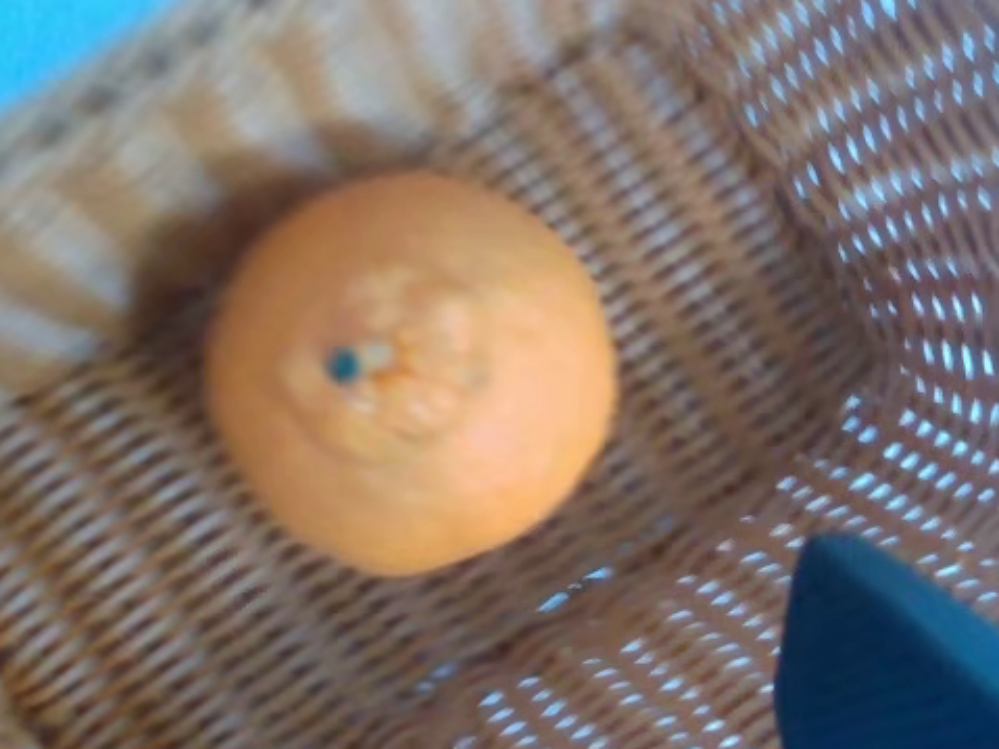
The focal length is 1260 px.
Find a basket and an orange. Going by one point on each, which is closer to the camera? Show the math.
Basket: at (705, 36), depth ≈ 31.1 cm
Orange: at (413, 359), depth ≈ 24.9 cm
Compare the depths: 24.9 < 31.1
Closer: orange
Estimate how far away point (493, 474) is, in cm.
25.5
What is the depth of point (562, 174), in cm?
32.2
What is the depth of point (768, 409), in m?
0.325
